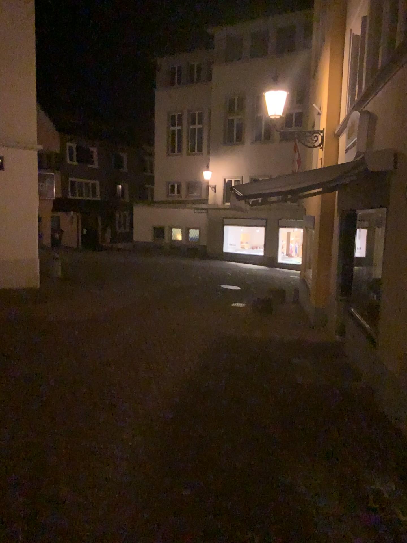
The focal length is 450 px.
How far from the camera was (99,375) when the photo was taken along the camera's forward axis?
16.3ft

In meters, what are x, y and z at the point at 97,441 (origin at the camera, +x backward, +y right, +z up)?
(-3.51, -0.82, -1.36)

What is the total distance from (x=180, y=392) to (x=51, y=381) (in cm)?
133

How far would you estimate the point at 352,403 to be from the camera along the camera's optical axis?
4.53 metres

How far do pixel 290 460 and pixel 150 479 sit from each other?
3.43 feet

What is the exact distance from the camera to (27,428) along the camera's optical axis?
142 inches

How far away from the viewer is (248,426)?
3.97 meters

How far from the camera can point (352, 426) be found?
3.98 metres

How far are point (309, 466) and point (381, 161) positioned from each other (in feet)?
9.85

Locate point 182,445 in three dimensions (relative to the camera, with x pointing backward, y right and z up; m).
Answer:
(-3.59, -0.16, -1.42)

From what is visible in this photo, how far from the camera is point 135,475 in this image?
3092 mm

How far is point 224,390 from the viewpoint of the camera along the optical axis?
4875 millimetres

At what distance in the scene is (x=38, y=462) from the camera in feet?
10.2

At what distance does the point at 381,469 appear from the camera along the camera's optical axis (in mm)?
3236

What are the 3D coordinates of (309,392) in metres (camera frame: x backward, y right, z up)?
(-4.82, 1.14, -1.35)
